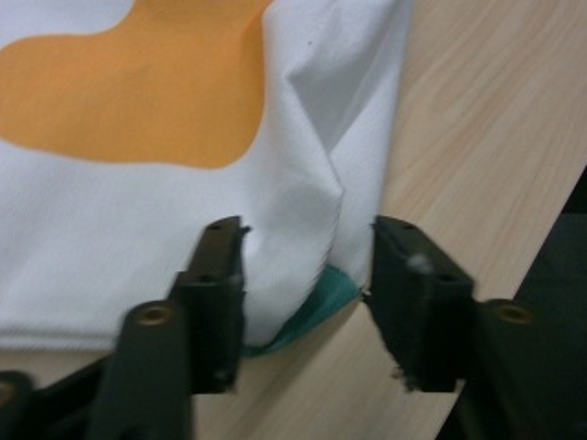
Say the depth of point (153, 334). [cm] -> 6.5 cm
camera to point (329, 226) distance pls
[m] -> 0.124 m
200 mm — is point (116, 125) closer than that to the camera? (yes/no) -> yes
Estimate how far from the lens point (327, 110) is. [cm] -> 15.9 cm
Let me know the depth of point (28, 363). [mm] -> 118 mm
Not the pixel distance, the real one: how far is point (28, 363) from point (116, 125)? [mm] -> 95 mm
